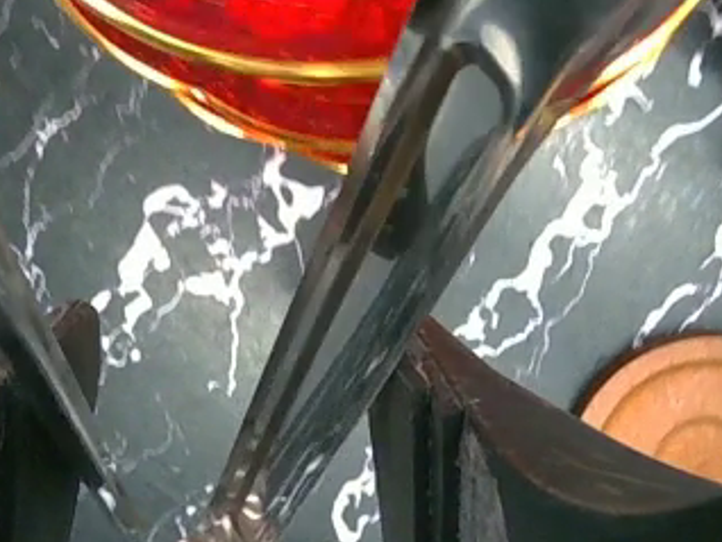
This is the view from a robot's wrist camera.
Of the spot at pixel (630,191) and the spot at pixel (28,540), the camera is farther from the spot at pixel (630,191).
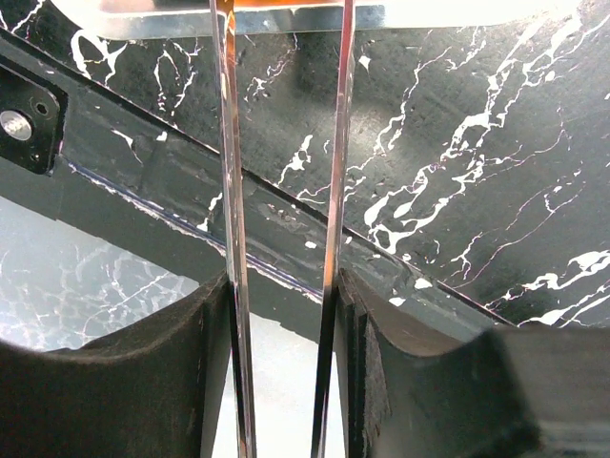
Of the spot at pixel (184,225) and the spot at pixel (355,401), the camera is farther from the spot at pixel (184,225).
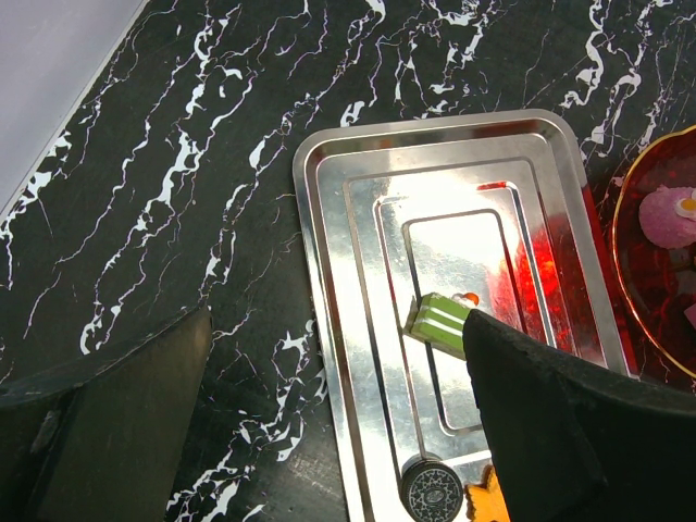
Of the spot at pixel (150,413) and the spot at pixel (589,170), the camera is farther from the spot at pixel (589,170).
